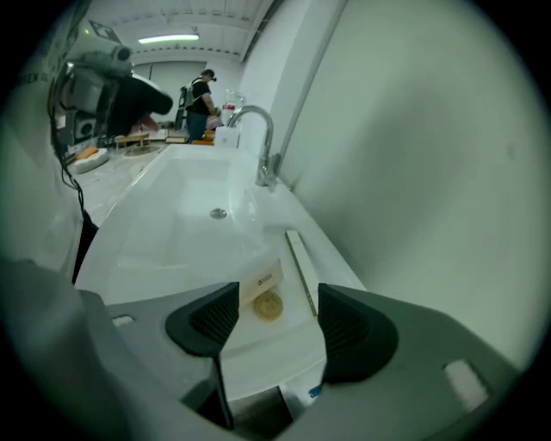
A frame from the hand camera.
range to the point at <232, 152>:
0.72 metres.
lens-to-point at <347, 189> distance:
0.34 metres.
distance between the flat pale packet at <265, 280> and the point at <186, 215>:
0.42 metres.
